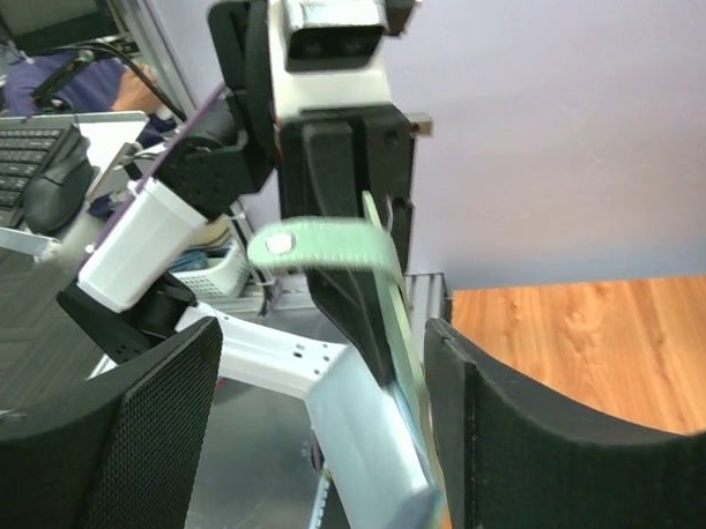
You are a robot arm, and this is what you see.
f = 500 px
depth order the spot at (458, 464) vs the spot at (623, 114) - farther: spot at (623, 114)
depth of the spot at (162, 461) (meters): 0.100
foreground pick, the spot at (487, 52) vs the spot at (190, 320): spot at (190, 320)
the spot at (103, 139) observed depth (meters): 0.566
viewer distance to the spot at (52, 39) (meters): 0.580
